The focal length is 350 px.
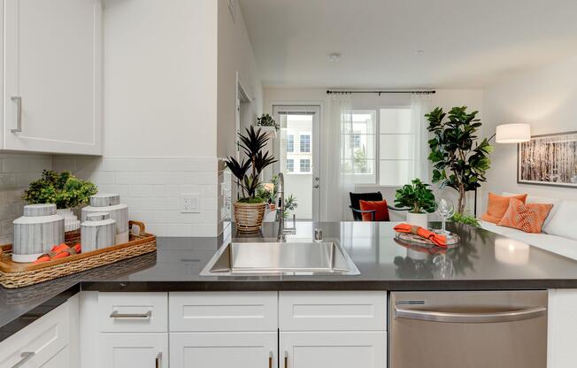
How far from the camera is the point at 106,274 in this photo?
1152 mm

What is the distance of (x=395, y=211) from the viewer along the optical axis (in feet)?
18.7

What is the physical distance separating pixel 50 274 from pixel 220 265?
0.58 m

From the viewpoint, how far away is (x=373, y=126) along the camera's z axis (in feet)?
19.1

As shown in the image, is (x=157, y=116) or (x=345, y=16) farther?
(x=345, y=16)

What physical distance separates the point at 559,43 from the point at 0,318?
501 cm

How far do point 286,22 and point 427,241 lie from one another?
2.49 m

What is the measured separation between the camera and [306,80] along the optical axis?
17.3 ft

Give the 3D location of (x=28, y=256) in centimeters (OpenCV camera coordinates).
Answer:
(-86, 24, 114)

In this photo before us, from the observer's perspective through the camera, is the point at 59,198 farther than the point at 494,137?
No

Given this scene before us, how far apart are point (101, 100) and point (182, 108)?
386mm

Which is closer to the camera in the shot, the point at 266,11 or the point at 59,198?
the point at 59,198

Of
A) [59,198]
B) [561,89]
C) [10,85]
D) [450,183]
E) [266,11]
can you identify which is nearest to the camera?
[10,85]

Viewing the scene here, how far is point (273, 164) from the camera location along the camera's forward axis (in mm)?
5648

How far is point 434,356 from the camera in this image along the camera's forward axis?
1.10 m

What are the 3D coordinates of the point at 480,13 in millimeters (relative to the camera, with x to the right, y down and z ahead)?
(1685, -1491, 3031)

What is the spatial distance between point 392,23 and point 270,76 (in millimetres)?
2163

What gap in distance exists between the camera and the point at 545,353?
3.66 ft

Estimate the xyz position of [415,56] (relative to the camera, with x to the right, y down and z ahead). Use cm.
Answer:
(153, -154, 417)

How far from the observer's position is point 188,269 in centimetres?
121

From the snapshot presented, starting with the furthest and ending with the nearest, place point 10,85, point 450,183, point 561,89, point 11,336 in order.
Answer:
point 450,183 → point 561,89 → point 10,85 → point 11,336

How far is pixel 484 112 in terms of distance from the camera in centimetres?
584

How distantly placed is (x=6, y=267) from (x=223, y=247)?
0.76m
